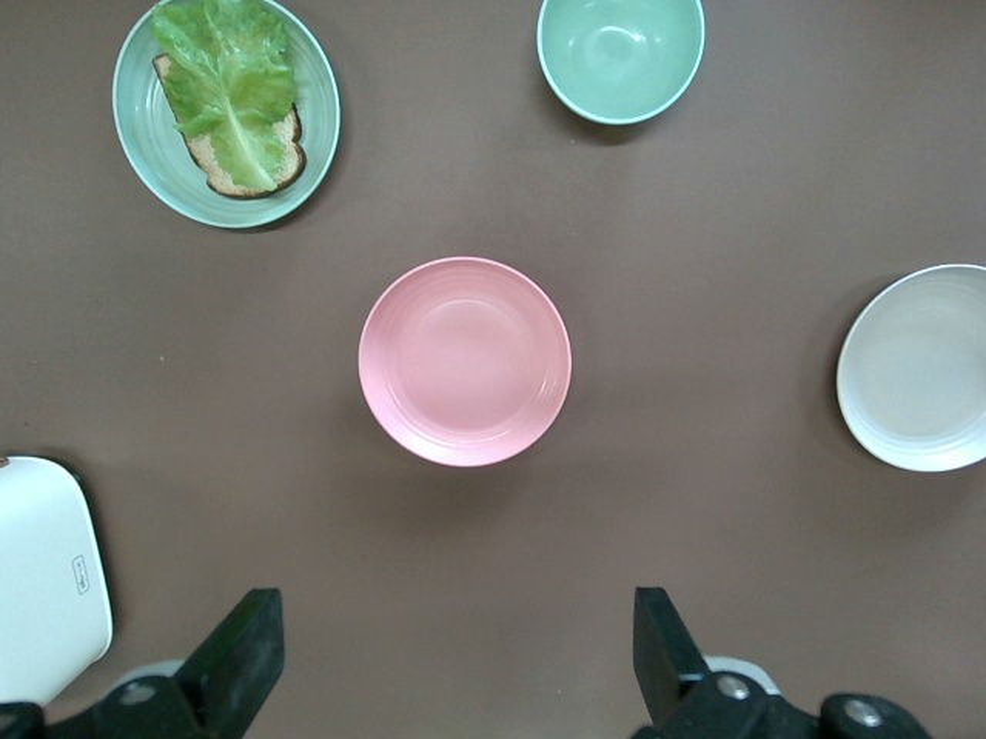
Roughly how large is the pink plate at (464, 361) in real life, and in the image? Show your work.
True span ~ 19.9 cm
Opposite edges: (358, 362), (572, 362)
Span in the image = 572 - 358 = 214 px
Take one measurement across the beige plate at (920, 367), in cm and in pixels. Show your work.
True span ~ 18.6 cm
Opposite edges: (910, 274), (910, 470)
Span in the image = 470 - 274 = 196 px
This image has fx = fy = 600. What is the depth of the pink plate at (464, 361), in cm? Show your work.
Depth = focal length * true span / span in the image = 600 * 19.9 / 214 = 55.8 cm
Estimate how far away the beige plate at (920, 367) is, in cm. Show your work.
Depth = focal length * true span / span in the image = 600 * 18.6 / 196 = 56.9 cm
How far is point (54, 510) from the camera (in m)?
0.56
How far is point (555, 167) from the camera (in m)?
0.55
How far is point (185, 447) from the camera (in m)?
0.60
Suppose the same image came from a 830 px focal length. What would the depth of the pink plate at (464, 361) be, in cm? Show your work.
Depth = focal length * true span / span in the image = 830 * 19.9 / 214 = 77.2 cm
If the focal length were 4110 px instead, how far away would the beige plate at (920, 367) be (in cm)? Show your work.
Depth = focal length * true span / span in the image = 4110 * 18.6 / 196 = 390.0 cm
